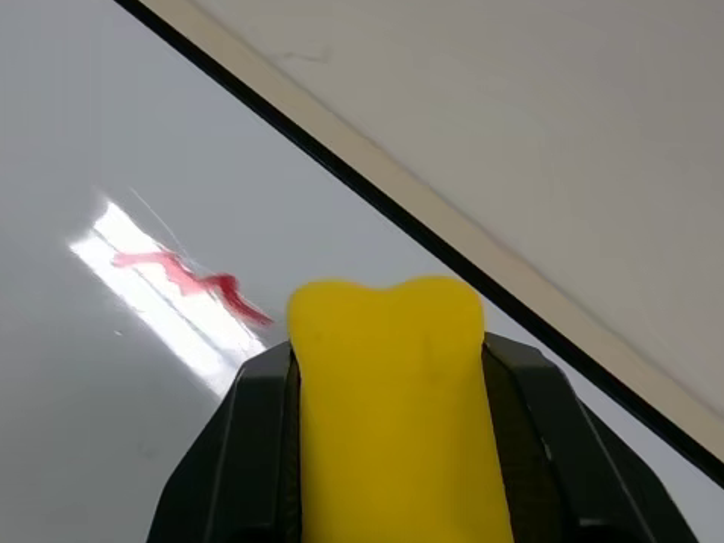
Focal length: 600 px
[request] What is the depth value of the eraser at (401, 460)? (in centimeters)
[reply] 8.3 centimeters, roughly.
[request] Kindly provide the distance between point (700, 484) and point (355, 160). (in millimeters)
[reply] About 101 millimeters.
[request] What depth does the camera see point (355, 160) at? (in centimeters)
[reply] Somewhere near 14.3 centimeters.
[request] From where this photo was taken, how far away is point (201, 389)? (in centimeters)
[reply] About 12.2 centimeters from the camera.
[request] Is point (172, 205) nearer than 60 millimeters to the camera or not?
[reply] No.
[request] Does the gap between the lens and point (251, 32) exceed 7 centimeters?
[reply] Yes.
